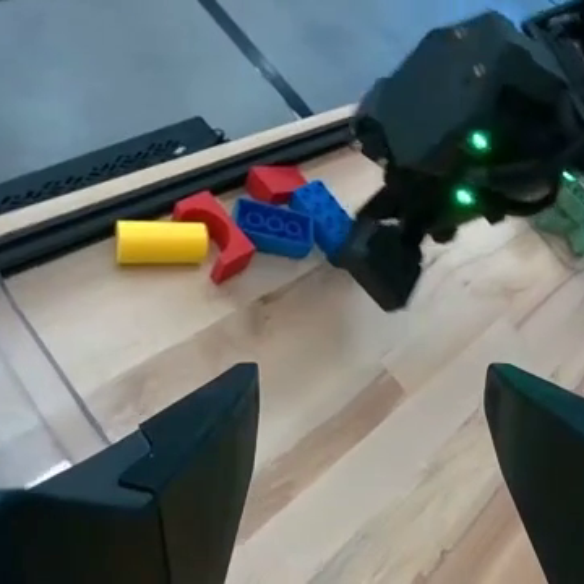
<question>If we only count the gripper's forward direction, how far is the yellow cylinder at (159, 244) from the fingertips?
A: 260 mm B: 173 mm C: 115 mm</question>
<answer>A</answer>
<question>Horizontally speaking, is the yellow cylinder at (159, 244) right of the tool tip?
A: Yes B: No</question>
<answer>B</answer>
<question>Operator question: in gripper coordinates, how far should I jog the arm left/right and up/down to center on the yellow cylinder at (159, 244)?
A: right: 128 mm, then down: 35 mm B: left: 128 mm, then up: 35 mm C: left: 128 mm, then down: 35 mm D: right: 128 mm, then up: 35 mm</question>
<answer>C</answer>
